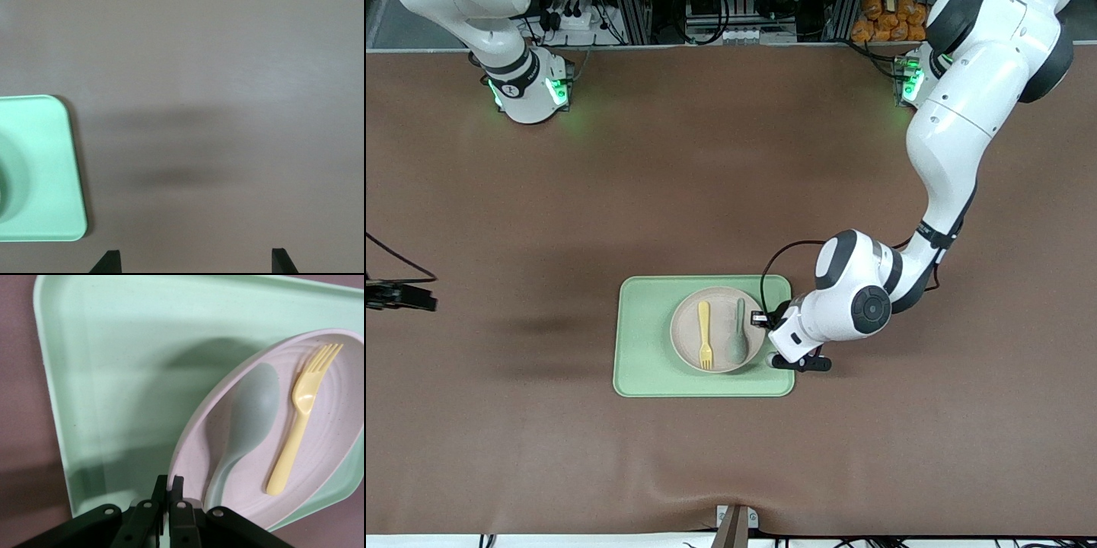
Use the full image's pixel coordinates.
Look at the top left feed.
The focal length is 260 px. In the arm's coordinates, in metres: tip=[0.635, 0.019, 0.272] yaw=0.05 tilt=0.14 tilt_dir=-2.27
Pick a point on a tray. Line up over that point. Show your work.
Tray: pixel (39, 172)
Spot straight below the gripper: (221, 159)
Offset right in the image ≈ -0.328 m
Offset up in the image ≈ -0.024 m
Image right, in the arm's axes = (cos(yaw), sin(yaw)) = (cos(0.05), sin(0.05)) = (0.999, 0.050)
Image up, in the arm's axes = (-sin(yaw), cos(yaw)) = (-0.050, 0.999)
Move = offset right × image right + offset up × image up = -0.328 × (0.999, 0.050) + (-0.024) × (-0.050, 0.999) = (-0.326, -0.040) m
Target = tip + move = (0.635, 0.019) + (-0.326, -0.040) = (0.309, -0.021) m
Length of the move = √((-0.326)² + (-0.040)²) = 0.328 m
Lined up to begin with (within 0.02 m)? 0.328 ≥ 0.02, so no
